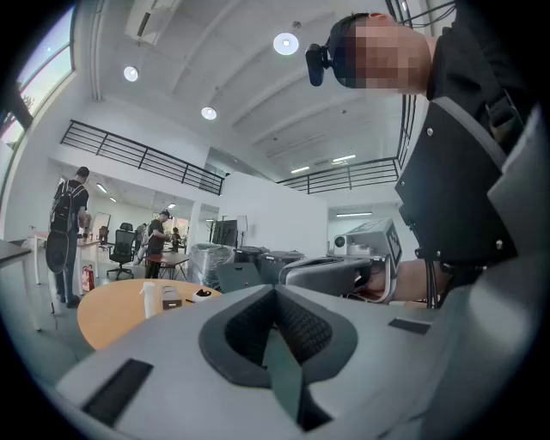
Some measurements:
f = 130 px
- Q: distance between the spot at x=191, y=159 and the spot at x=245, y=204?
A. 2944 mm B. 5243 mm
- A.
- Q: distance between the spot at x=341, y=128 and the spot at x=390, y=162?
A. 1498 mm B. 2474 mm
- B.
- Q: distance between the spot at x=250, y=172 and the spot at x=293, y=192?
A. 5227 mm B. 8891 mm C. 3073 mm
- A.
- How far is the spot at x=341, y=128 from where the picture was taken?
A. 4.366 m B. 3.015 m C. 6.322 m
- A.
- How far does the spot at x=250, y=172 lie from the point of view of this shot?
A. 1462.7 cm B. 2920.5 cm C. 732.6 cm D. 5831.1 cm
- C.
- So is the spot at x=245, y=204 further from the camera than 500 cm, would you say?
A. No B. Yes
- A.
